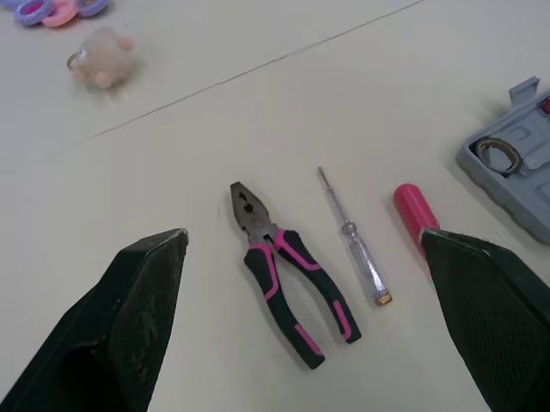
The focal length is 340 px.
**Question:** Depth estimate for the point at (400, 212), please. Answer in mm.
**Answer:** 293

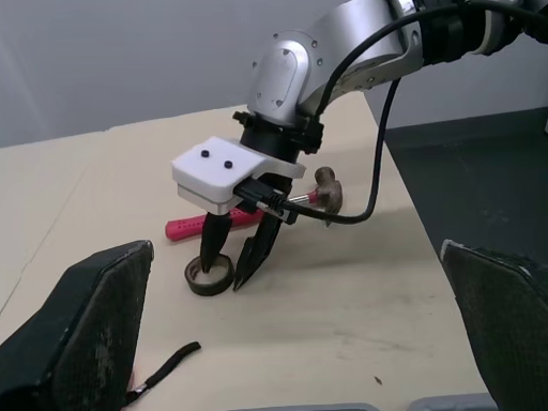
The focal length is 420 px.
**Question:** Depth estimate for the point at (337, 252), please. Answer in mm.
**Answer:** 370

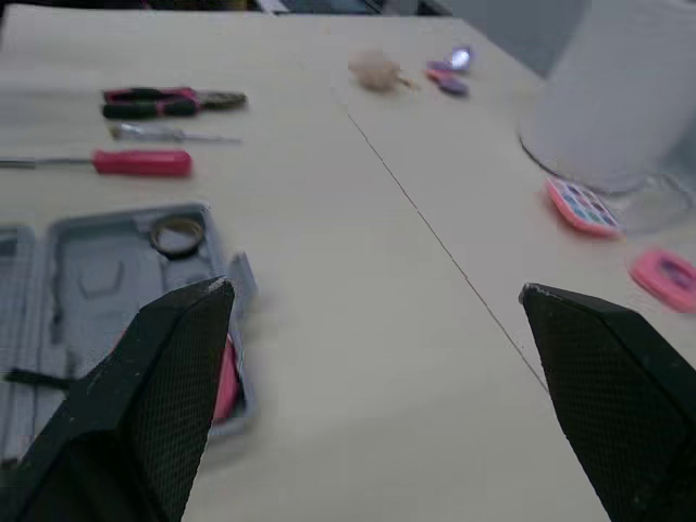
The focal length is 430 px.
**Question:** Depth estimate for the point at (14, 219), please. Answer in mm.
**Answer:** 337

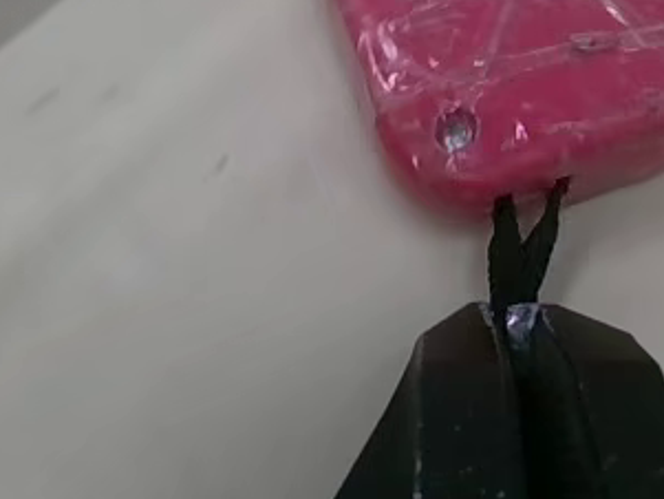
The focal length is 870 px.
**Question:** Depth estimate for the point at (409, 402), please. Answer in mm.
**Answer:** 74

